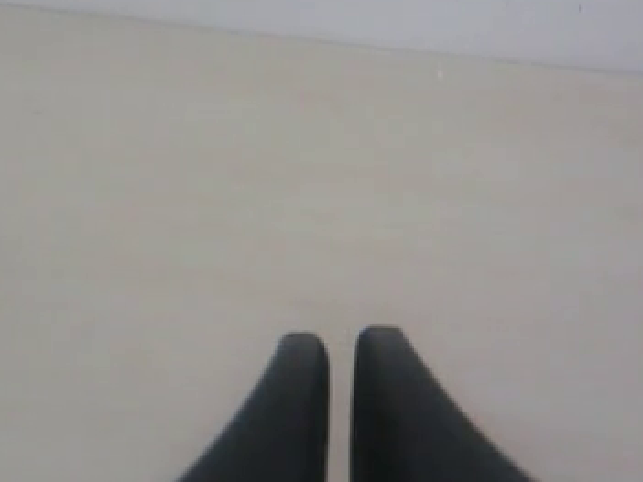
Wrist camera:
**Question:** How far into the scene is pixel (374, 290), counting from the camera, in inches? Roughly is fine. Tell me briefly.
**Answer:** About 18 inches.

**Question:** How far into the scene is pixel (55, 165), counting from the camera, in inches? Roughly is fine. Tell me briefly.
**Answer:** About 20 inches.

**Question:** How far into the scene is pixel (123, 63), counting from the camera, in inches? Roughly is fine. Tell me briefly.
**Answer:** About 25 inches.

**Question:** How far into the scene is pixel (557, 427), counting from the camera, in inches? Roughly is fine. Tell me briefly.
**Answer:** About 15 inches.

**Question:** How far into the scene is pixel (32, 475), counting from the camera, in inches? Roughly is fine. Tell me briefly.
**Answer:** About 14 inches.

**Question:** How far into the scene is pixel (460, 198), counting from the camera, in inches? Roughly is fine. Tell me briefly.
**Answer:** About 20 inches.

